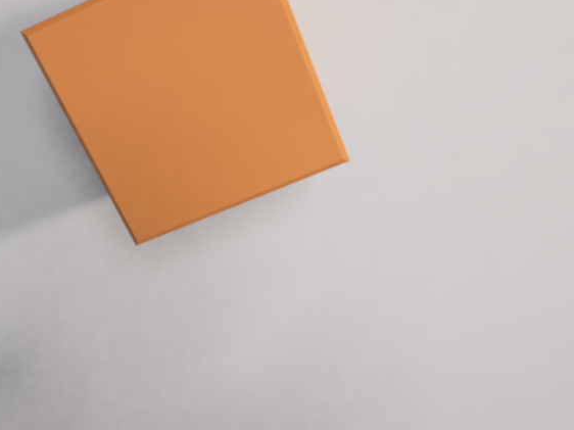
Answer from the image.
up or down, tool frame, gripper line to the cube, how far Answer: 4.3 cm up
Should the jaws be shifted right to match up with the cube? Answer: no
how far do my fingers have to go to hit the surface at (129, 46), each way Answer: 2.6 cm to the left, then 5.2 cm up, then 4.8 cm forward
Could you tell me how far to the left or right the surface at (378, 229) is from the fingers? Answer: 3.9 cm to the right
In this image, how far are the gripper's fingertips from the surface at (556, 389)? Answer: roughly 16.2 cm
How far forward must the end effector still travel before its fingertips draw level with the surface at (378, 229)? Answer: roughly 10.0 cm
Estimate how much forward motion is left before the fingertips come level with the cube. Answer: roughly 4.8 cm
